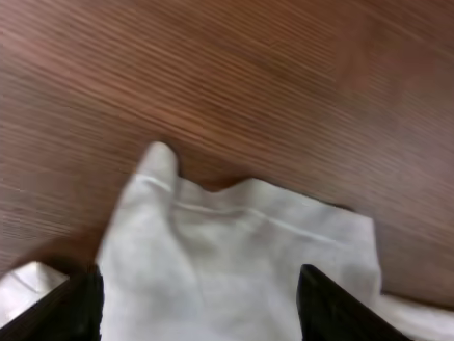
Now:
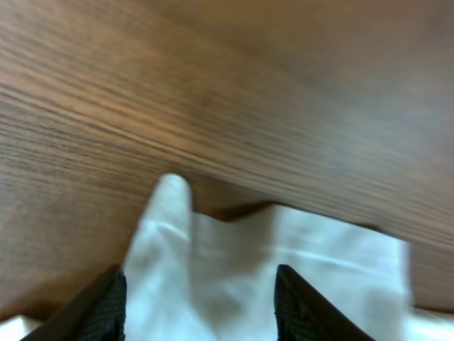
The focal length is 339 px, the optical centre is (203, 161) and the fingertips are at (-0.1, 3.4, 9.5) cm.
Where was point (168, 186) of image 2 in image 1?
[156, 150]
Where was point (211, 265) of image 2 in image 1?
[192, 215]
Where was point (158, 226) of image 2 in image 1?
[145, 179]
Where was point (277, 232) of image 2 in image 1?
[255, 200]
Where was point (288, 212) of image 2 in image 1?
[264, 186]
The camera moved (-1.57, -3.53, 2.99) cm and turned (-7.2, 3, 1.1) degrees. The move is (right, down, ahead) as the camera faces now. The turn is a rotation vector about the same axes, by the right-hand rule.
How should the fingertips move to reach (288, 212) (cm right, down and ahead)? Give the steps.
Same point in image 1: (264, 186)
Lens distortion: small
Corrected for the turn = (264, 186) rotated by (7.2, -3, -1.1) degrees = (246, 142)
Parallax in y = 142 − 212 = -70 px
Pixels from centre = 142 − 161 = -19 px
Depth = (focal length × move down − pixels from centre × move ahead) / parallax = (339 × (-3.53) − (-19) × 2.99) / (-70) = (-1196.67 − (-56.81)) / (-70) = -1139.86 / (-70) = 16.3 cm
Right of the camera = (x − centre x) × depth / focal length = (288 − 203) × 16.3 / 339 = 4.1 cm
Down from the camera = (y − centre y) × depth / focal length = (212 − 161) × 16.3 / 339 = 2.5 cm
From the fingertips = (right, down, depth) − fingertips = (4.1, 2.5, 16.3) − (-0.1, 3.4, 9.5) = (4.2, -0.9, 6.8) cm
Between the fingers? no
